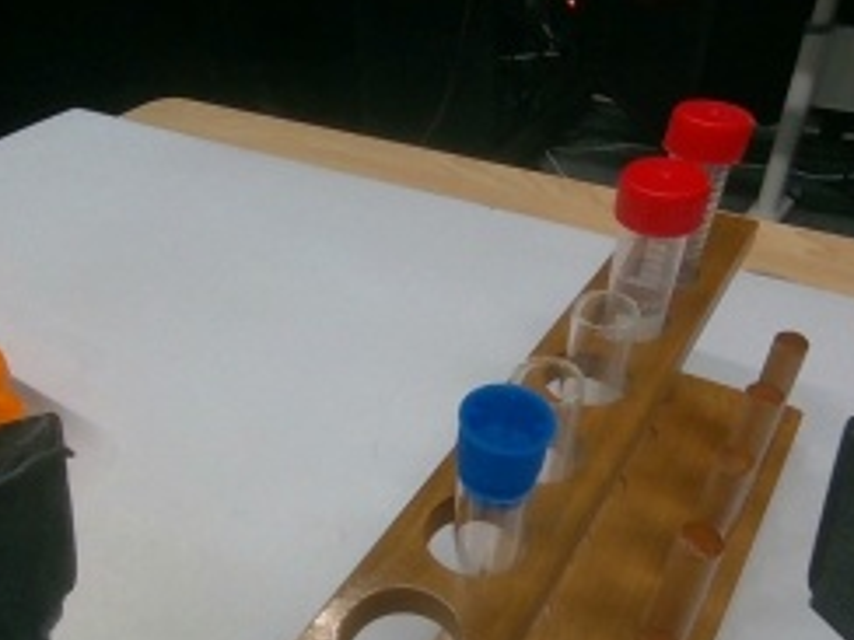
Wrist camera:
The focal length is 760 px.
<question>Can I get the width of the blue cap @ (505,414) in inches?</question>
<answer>0.6</answer>
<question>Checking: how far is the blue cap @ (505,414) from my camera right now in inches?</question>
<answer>5.1</answer>
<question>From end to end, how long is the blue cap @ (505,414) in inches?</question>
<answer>0.8</answer>
